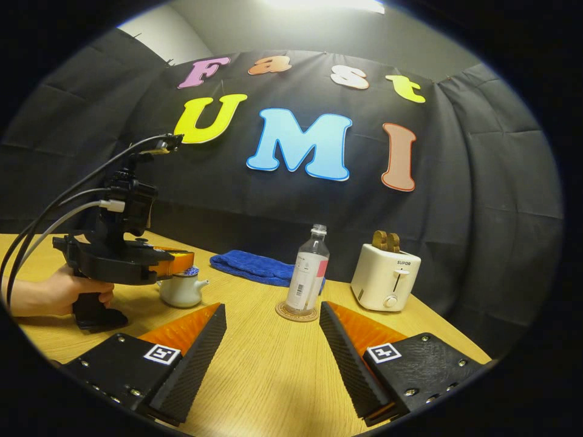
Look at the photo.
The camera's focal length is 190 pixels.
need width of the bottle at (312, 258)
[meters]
That'd be about 0.054 m.

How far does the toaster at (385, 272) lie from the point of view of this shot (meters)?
Close to 0.352 m.

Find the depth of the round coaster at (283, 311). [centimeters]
The depth is 33.0 cm.

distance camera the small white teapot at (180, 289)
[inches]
Roughly 10.4 in.

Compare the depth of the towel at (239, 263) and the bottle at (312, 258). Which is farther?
It would be the towel.

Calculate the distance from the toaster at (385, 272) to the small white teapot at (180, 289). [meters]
0.399 m or so.

